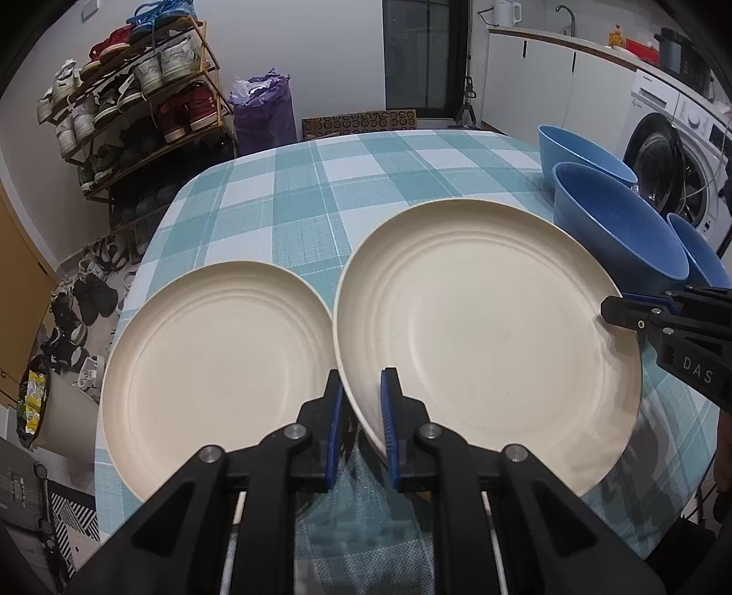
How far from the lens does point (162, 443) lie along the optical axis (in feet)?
0.464

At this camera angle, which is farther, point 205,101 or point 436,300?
point 205,101

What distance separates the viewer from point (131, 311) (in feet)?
0.726

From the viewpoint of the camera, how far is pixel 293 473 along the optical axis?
0.063m

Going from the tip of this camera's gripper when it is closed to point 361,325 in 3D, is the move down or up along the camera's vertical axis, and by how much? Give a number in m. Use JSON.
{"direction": "up", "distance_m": 0.023}

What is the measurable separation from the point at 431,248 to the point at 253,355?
0.146 metres

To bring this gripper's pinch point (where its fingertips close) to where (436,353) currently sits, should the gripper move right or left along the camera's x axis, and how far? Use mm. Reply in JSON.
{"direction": "right", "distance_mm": 40}

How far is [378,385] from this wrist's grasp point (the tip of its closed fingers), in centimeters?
1.1

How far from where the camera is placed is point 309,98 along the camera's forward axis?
2.946 ft

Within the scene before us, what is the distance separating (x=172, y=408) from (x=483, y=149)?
563 mm

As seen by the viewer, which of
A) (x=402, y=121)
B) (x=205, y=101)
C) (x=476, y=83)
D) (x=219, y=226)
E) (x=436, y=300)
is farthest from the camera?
(x=476, y=83)

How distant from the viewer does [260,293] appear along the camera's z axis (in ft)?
0.698

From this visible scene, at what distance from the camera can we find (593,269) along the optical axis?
154mm

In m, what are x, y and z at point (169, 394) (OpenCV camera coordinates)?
(-0.147, 0.069, 0.166)

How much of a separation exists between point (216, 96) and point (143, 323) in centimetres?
92.5

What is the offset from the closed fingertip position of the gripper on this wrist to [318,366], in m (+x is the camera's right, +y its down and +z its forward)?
(-0.029, 0.006, 0.045)

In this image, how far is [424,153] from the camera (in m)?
0.394

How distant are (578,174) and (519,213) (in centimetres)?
14.0

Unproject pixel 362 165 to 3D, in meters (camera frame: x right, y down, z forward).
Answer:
(-0.002, -0.196, 0.366)

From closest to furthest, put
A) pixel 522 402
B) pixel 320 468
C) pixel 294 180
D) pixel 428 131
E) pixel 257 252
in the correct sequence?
1. pixel 320 468
2. pixel 522 402
3. pixel 257 252
4. pixel 294 180
5. pixel 428 131

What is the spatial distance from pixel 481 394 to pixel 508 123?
1.991m

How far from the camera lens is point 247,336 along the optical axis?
198mm

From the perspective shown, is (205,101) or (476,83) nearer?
(205,101)

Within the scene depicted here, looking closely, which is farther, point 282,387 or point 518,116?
point 518,116

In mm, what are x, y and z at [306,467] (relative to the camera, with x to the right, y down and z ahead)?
(-15, 44, 65)

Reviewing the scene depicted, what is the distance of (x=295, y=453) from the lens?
0.069 m

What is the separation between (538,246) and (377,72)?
3.730 feet
